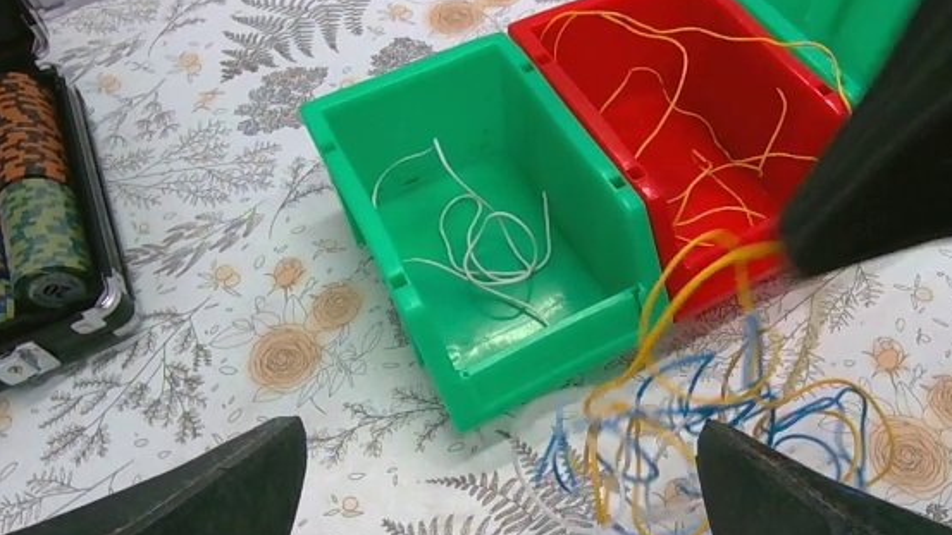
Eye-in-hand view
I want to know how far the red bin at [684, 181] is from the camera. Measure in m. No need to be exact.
0.41
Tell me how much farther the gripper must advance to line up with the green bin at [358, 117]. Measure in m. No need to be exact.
0.24
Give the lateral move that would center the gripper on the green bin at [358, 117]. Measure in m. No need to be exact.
left 0.08
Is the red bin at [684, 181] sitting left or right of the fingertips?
right
